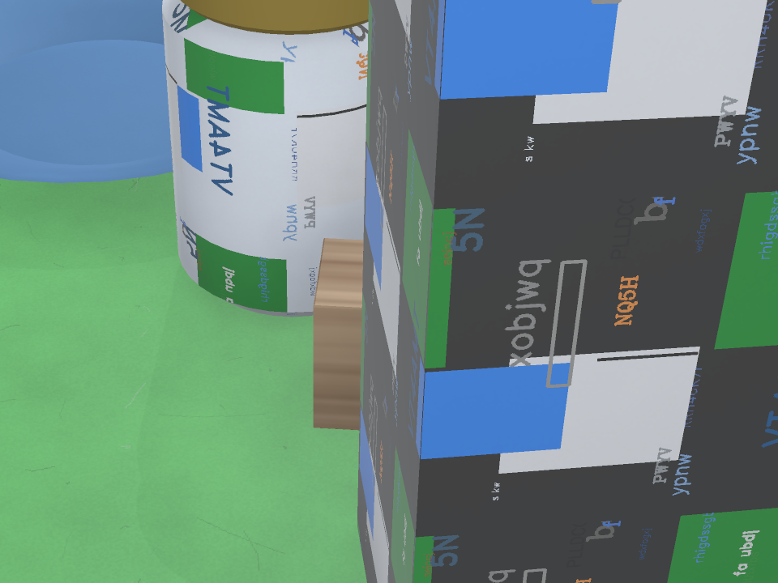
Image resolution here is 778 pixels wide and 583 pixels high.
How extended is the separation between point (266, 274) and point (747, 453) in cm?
17.8

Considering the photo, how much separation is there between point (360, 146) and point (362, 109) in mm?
11

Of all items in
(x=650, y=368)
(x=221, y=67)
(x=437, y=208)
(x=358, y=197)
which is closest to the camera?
(x=437, y=208)

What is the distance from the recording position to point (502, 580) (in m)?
0.255

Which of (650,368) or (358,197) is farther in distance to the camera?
(358,197)

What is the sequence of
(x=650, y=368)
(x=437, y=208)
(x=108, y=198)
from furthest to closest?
(x=108, y=198) > (x=650, y=368) > (x=437, y=208)

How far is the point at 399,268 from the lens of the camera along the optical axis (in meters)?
0.245

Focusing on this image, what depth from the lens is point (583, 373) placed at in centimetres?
23.0

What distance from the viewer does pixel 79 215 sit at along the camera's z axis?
1.466 feet

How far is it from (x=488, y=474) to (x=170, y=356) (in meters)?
0.171

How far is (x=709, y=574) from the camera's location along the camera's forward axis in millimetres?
262

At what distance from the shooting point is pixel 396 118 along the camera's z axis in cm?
23.9

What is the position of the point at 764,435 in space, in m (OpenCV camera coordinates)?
(0.062, 0.024, 0.243)

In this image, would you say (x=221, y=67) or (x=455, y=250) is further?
(x=221, y=67)

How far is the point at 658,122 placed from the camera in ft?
0.670

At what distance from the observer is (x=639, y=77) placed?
0.200 meters

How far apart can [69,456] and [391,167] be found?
14.9 centimetres

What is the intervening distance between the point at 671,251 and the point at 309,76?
0.526 feet

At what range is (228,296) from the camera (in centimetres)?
40.2

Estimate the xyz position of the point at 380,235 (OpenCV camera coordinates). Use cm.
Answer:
(-0.2, -1.0, 26.8)

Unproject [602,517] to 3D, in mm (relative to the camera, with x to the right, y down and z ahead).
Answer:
(36, 38, 249)

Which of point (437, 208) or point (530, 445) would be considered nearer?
point (437, 208)

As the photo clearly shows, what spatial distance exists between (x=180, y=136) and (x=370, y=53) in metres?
0.130
